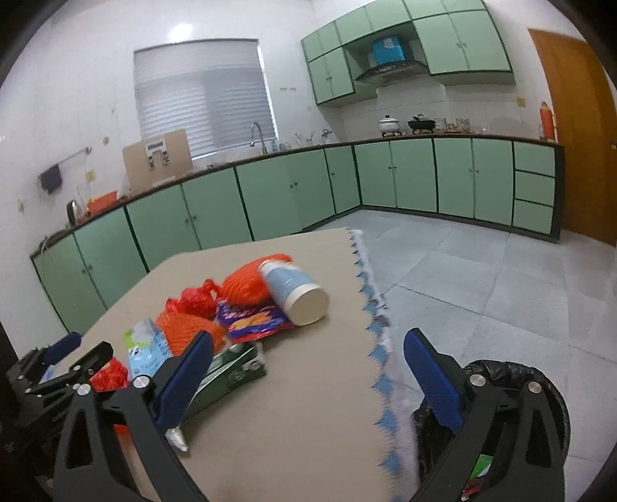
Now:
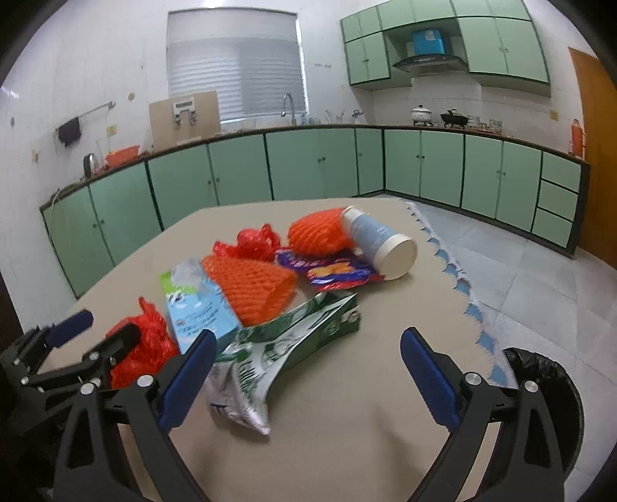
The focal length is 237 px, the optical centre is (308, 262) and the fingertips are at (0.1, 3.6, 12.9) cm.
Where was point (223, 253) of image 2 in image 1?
[173, 309]
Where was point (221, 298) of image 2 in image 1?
[166, 350]
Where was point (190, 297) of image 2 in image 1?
[144, 351]
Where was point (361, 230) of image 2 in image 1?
[272, 284]
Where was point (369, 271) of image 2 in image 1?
[282, 320]
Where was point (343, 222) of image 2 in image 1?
[261, 276]
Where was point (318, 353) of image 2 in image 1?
[231, 394]
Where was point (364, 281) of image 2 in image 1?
[273, 331]
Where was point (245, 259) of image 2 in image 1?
[187, 315]
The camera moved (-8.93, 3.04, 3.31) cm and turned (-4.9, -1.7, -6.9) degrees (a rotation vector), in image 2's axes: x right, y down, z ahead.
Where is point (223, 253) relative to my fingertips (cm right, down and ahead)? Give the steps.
Match in image 1: (173, 309)
Lens distortion: too large to triangulate
Depth by eye: about 27.7 cm
Right of the camera: about -10.5 cm
Down from the camera: about -1.1 cm
From the fingertips = (right, down, depth) - fingertips = (-10.5, -1.1, 27.7) - (0.1, 3.6, 12.9) = (-10.6, -4.7, 14.8) cm
Between the fingers? no
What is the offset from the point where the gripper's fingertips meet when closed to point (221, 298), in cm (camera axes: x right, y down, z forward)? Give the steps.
Match in image 1: (166, 350)
Lens distortion: too large to triangulate
Depth by eye: about 19.2 cm
Right of the camera: about -7.5 cm
Down from the camera: about 3.0 cm
From the fingertips = (right, down, depth) - fingertips = (-7.5, 3.0, 19.2) - (0.1, 3.6, 12.9) = (-7.6, -0.6, 6.3) cm
Between the fingers? no
